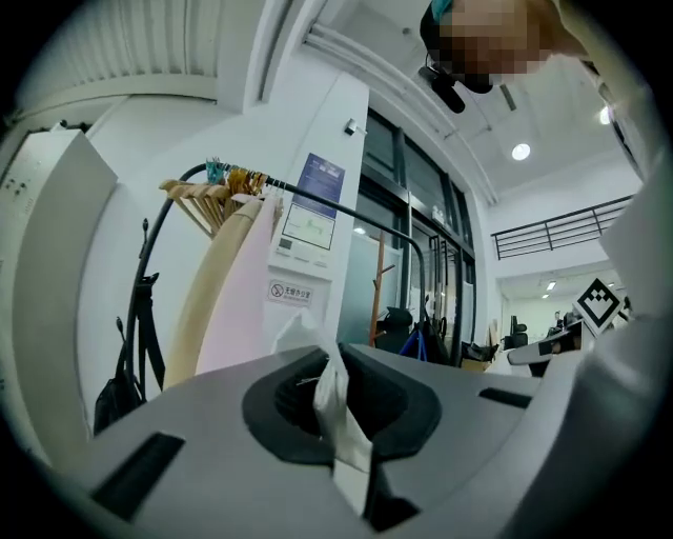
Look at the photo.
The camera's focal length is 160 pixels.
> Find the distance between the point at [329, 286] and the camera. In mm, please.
About 941 mm from the camera.
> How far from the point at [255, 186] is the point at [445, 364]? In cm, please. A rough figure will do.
Roughly 100 cm.
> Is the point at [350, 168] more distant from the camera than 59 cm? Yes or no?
Yes.
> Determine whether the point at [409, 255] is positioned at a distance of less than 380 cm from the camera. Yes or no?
Yes.
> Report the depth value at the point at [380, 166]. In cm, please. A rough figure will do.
It's roughly 210 cm from the lens.
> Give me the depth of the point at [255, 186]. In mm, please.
Around 425 mm.
